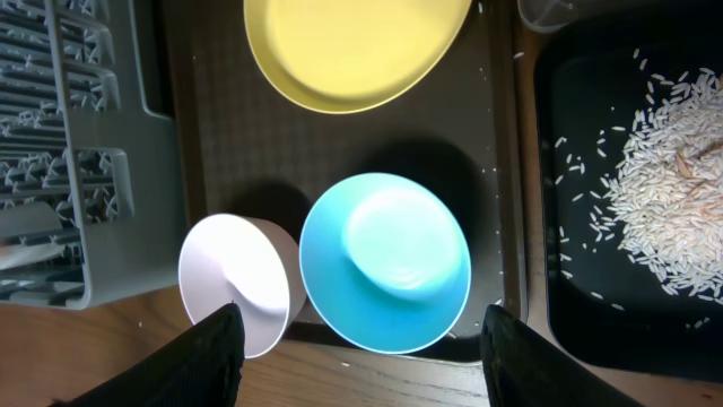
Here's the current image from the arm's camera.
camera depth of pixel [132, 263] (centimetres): 32.5
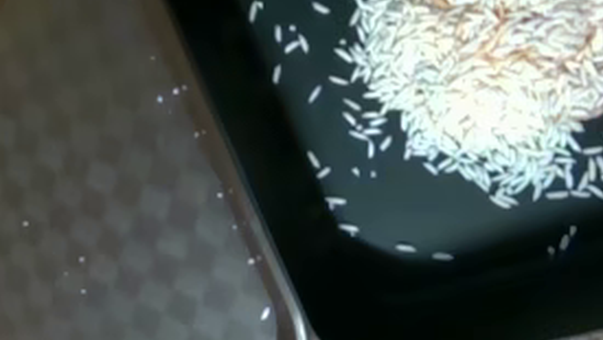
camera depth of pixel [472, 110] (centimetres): 24.1
